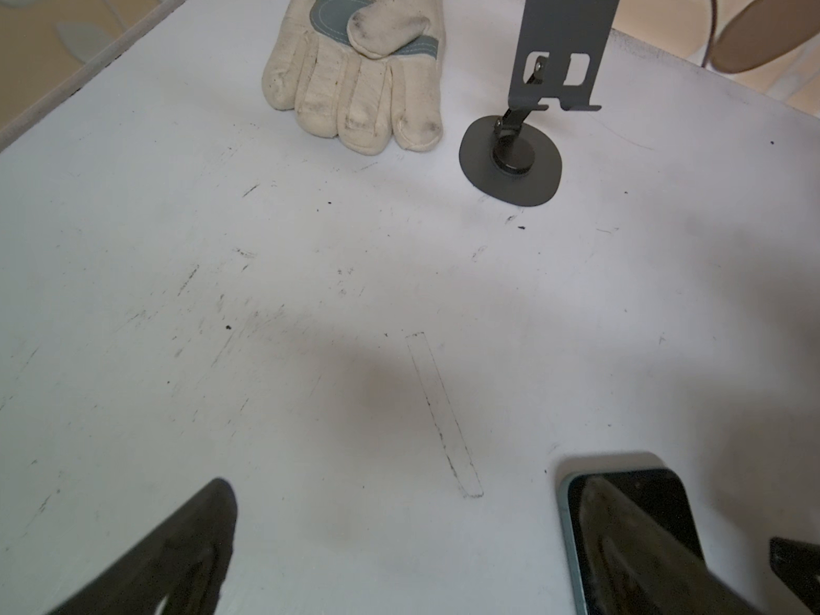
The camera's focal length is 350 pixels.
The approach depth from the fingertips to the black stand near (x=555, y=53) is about 18.8 centimetres.
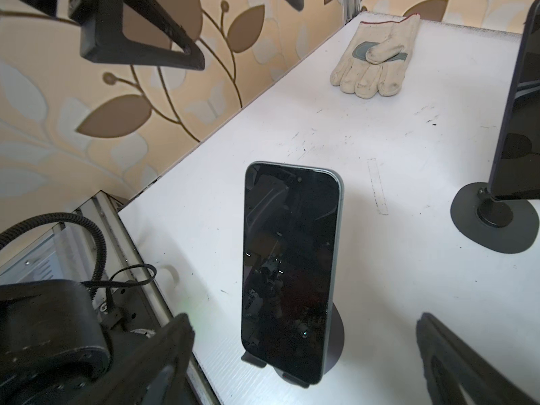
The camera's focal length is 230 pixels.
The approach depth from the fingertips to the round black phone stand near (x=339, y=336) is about 8.6 centimetres.
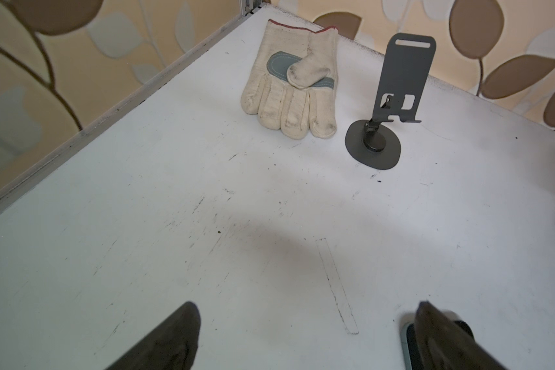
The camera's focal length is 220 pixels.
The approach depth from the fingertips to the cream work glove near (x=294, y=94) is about 27.7 centimetres.
